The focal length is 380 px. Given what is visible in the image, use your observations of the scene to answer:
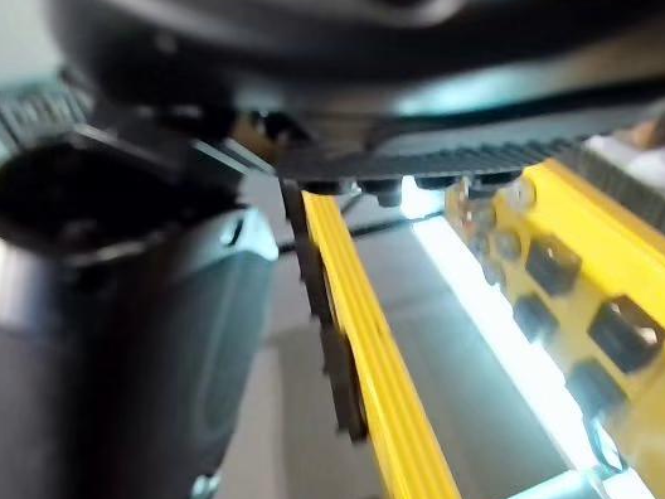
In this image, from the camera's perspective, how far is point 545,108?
5.3cm

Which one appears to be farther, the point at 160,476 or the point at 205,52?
the point at 160,476

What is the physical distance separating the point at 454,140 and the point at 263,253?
0.155 feet

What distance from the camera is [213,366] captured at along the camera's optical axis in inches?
2.98

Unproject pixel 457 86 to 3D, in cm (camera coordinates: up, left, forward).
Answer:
(2.2, -1.7, 5.2)

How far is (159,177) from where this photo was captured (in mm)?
62

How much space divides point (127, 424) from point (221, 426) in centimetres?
2.5

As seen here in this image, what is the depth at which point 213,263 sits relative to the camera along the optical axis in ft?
0.227

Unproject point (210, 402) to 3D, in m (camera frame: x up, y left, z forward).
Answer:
(-0.030, 0.024, 0.077)

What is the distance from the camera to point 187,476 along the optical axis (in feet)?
0.246

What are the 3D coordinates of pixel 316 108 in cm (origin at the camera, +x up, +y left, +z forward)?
(2.0, 0.2, 5.5)

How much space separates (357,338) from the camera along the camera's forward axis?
1.537ft

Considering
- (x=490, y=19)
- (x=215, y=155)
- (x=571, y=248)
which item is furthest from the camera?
(x=571, y=248)

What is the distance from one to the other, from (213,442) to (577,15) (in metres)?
0.093

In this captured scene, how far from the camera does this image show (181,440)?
72mm

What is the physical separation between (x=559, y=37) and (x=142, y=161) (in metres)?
0.059

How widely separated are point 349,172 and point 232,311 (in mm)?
36

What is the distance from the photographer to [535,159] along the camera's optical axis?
0.226ft

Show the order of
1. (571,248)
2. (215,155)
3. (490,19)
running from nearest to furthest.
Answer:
1. (490,19)
2. (215,155)
3. (571,248)

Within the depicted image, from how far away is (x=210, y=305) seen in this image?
72mm

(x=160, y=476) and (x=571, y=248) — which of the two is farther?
(x=571, y=248)

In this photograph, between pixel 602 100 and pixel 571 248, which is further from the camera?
pixel 571 248

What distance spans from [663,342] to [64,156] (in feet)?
2.686
